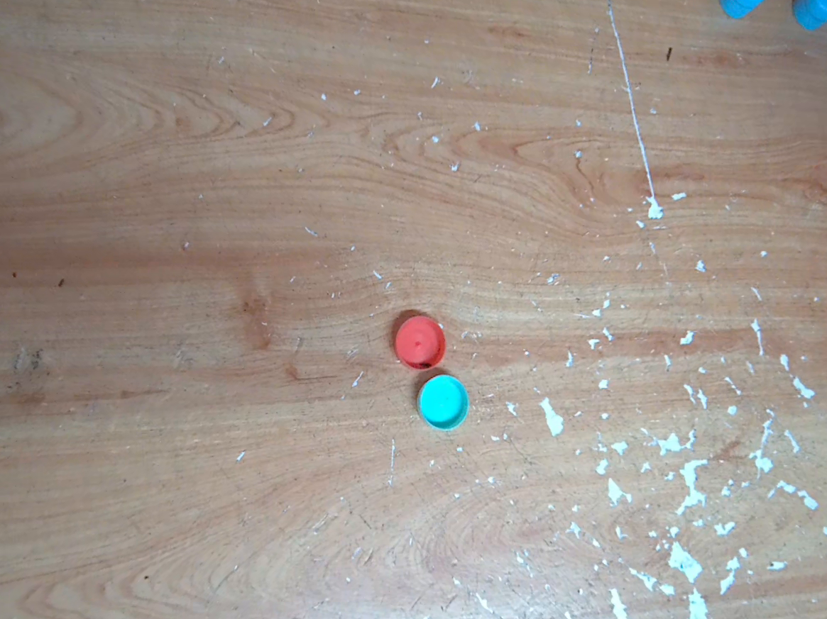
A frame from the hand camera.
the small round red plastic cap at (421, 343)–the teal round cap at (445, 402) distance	0.031 m.
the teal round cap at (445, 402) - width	0.027 m.
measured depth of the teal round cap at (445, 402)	0.249 m.
